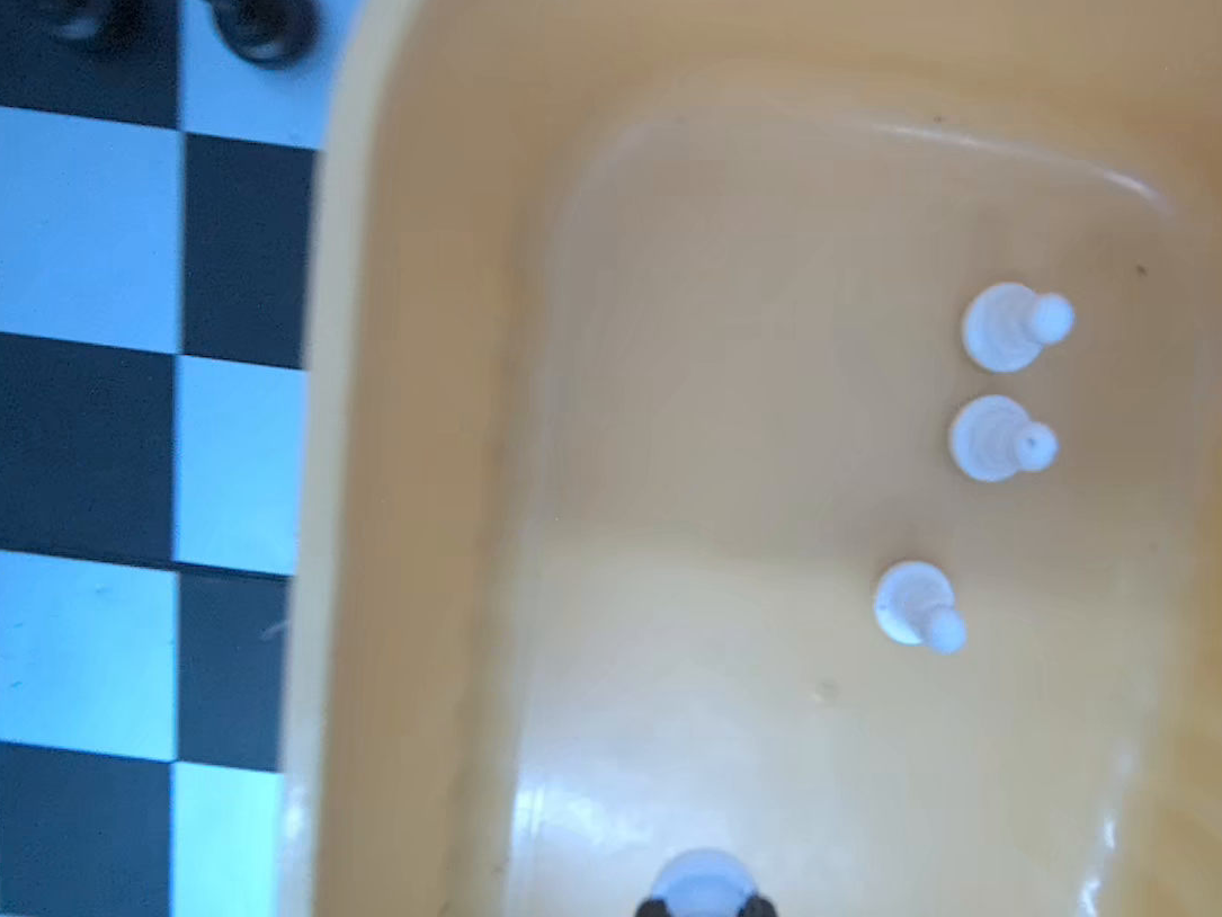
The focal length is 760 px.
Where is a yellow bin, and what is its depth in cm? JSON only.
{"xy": [1142, 854], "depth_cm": 15.9}
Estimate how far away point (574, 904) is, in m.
0.167
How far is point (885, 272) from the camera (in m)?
0.147
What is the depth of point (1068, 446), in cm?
15.2
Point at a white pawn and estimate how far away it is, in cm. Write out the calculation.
Location: (1014, 319)
Endpoints: (989, 287), (1038, 355)
Apparent span = sqrt((1038 - 989)**2 + (355 - 287)**2) = 84 px
True span ~ 1.5 cm
Distance from the camera = focal length * true span / apparent span = 760 * 1.5 / 84 = 13.6 cm
